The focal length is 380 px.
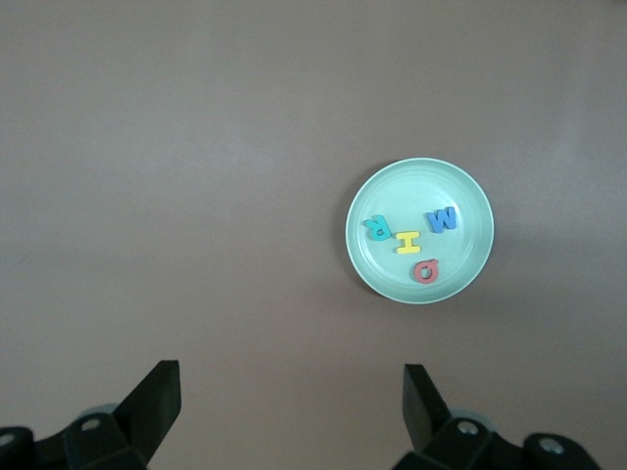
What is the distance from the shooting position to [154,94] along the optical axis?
522 mm

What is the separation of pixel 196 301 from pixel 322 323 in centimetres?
18.8

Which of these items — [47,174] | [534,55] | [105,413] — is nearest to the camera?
[105,413]

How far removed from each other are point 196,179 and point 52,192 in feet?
0.694

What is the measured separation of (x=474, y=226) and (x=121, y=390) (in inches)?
22.64

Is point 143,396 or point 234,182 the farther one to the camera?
point 234,182

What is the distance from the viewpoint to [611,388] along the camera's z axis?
22.00 inches

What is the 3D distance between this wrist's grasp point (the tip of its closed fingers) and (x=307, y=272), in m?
0.384

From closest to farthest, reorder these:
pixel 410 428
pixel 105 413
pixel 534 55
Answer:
pixel 105 413 → pixel 410 428 → pixel 534 55

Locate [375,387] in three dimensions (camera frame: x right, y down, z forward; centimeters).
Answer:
(8.9, 22.2, 56.7)

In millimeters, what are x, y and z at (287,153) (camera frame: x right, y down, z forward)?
(-40, -120, 528)

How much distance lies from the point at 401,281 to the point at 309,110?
0.272 m

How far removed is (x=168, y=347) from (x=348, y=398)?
0.281 metres

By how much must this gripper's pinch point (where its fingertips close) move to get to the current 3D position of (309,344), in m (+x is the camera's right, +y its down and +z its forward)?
(-0.001, 0.093, 0.397)

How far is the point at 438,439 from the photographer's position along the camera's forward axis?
101 millimetres

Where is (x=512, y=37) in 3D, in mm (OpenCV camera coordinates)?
(263, -270, 504)

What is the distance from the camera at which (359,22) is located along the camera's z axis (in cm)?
50.6

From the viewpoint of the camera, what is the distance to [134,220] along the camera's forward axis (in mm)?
544

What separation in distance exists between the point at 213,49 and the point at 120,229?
0.934 feet

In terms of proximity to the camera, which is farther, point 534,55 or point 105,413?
point 534,55

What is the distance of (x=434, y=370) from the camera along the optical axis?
1.843 feet

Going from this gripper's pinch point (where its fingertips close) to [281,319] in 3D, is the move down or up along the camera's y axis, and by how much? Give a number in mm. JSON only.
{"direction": "down", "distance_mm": 56}

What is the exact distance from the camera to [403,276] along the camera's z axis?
54.1cm

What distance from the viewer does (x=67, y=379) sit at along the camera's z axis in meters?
0.576

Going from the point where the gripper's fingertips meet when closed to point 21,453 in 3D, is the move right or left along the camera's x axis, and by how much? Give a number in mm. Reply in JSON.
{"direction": "left", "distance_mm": 63}

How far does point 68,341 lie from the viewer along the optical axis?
22.39 inches
